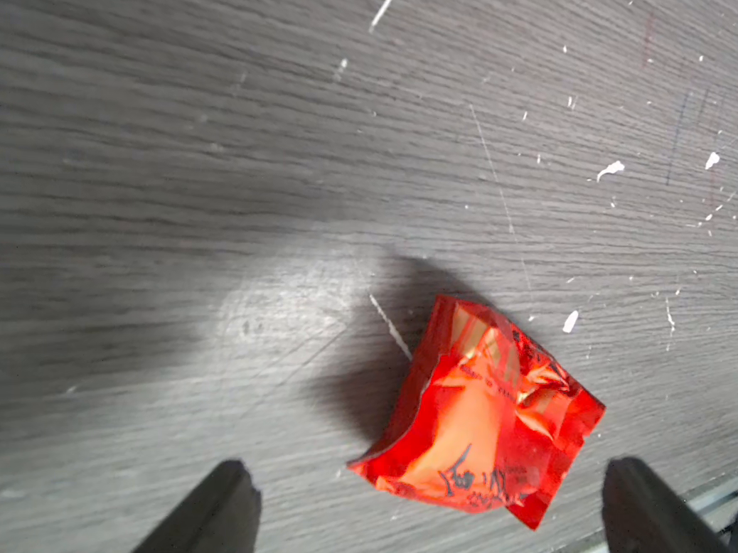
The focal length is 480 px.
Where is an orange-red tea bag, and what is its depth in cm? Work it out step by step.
Location: (495, 419)
Endpoints: (441, 504), (529, 339)
Apparent size = √((529 - 441)² + (504 - 339)²) = 187 px
Physical size ≈ 5.5 cm
Depth = focal length × physical size / apparent size = 480 × 5.5 / 187 = 14.1 cm
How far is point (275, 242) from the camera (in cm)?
12.2
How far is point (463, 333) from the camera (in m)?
0.14
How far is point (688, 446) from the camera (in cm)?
28.6
